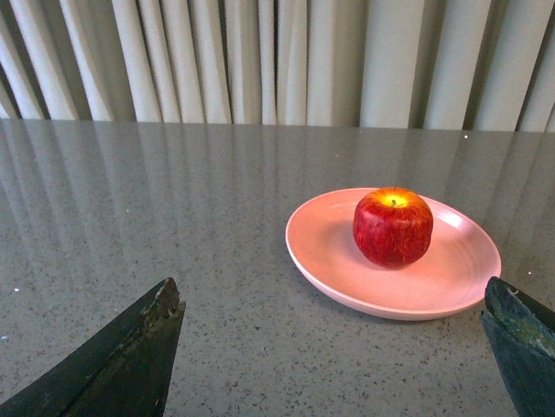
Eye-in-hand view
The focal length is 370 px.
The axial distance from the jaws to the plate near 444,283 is 0.165 meters.
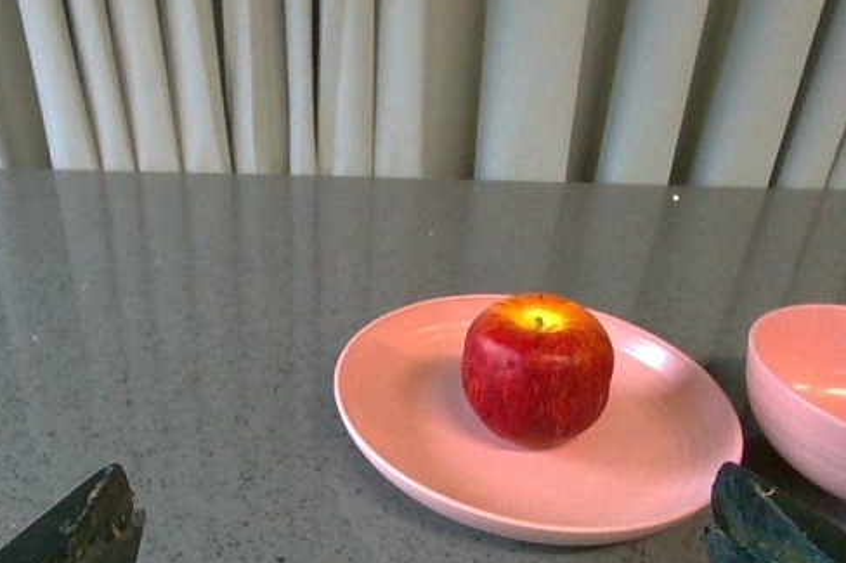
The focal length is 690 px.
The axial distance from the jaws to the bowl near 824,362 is 0.234 meters.
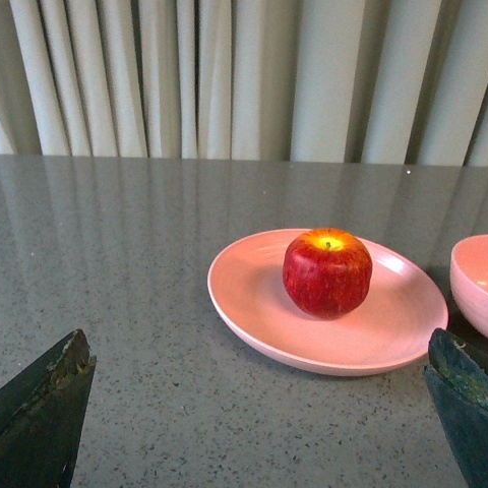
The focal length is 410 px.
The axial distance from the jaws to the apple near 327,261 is 0.180 meters.
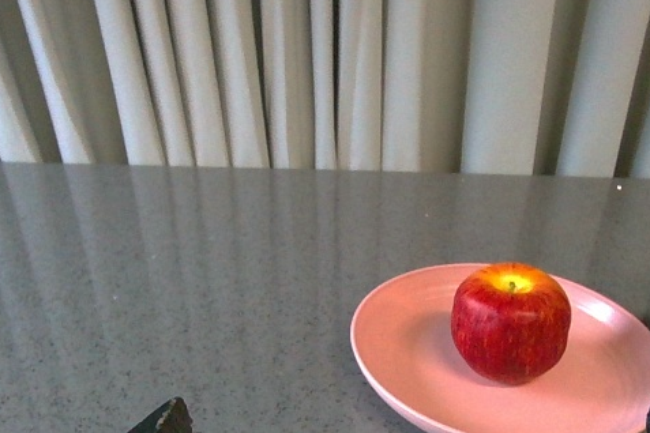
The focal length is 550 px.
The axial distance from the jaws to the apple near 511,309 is 0.178 meters.
